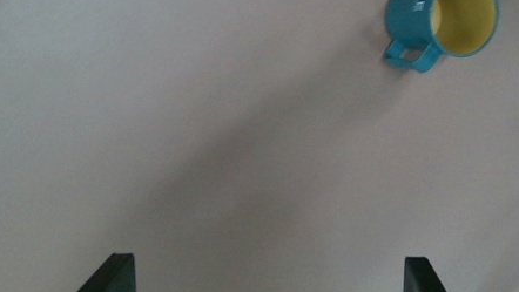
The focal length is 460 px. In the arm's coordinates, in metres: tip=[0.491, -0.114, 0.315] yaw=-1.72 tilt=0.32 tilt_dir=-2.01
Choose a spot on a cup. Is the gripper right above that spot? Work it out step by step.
Cup: pixel (443, 17)
Going straight down, the gripper lands at: (195, 102)
Offset right in the picture: about 0.276 m
Offset up in the picture: about 0.081 m
Picture right, in the arm's axes = (cos(yaw), sin(yaw)) = (cos(-1.72), sin(-1.72)) = (-0.149, -0.989)
Picture up, in the arm's axes = (-sin(yaw), cos(yaw)) = (0.989, -0.149)
Move = offset right * picture right + offset up * picture up = 0.276 * (-0.149, -0.989) + 0.081 * (0.989, -0.149) = (0.039, -0.285) m
Target = tip + move = (0.491, -0.114) + (0.039, -0.285) = (0.530, -0.399) m
Length of the move = sqrt(0.039^2 + (-0.285)^2) = 0.288 m
Lined up (within 0.02 m)? 0.288 >= 0.02, so no
